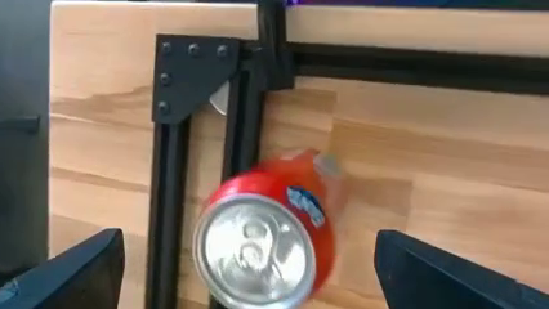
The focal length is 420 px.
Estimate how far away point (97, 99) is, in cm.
33.7
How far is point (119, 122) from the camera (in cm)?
33.3
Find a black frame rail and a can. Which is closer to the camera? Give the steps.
Black frame rail: pixel (202, 62), depth ≈ 27.3 cm
Can: pixel (263, 236), depth ≈ 17.2 cm
Comparison: 17.2 < 27.3
Closer to the camera: can
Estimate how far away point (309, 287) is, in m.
0.17
